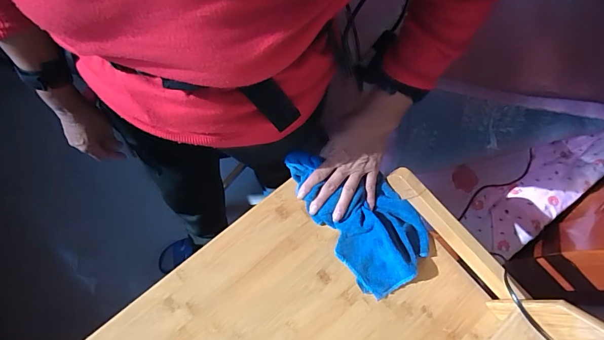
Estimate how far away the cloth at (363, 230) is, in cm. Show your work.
Endpoints: (293, 152), (395, 290)
Actual size ≈ 25.3 cm
Size in pixels = √((395 - 293)² + (290 - 152)²) = 172 px
Focal length ≈ 370 px
Distance from the camera = focal length · actual size / size in pixels = 370 · 25.3 / 172 = 54.4 cm
